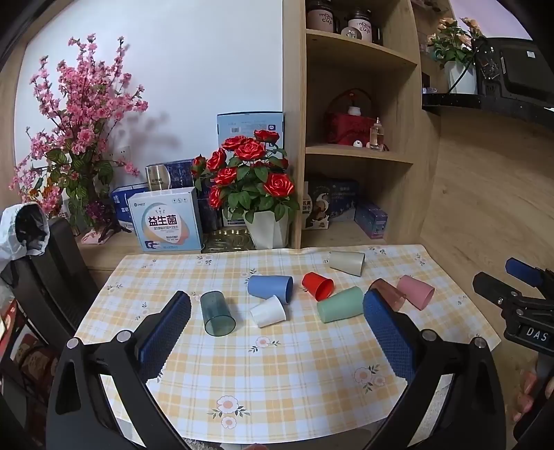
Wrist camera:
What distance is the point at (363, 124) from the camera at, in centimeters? 72.5 cm
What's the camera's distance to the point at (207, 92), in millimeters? 773 mm
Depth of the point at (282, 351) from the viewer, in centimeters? 40.3 cm
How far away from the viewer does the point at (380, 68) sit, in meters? 0.599 m
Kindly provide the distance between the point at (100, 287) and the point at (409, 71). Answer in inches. 61.6 in
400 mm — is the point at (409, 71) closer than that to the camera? Nope
